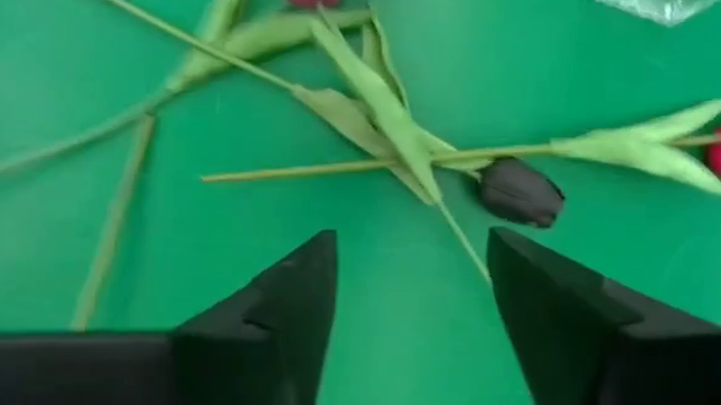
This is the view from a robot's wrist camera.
Starting a slow upward pan at the bottom of the picture, which would a viewer see before the other: the pale green leaf @ (x=392, y=118) or the small dark bud @ (x=521, y=196)?
a: the small dark bud
b: the pale green leaf
a
If the small dark bud @ (x=521, y=196) were nudged slightly to the right in the image, would the gap between it and the stem @ (x=114, y=222) in the photo shrink?
a: no
b: yes
a
Trading the positions of the small dark bud @ (x=521, y=196) and the stem @ (x=114, y=222), which of them, the small dark bud @ (x=521, y=196) or the stem @ (x=114, y=222), moves to the left?
a: the small dark bud
b: the stem
a
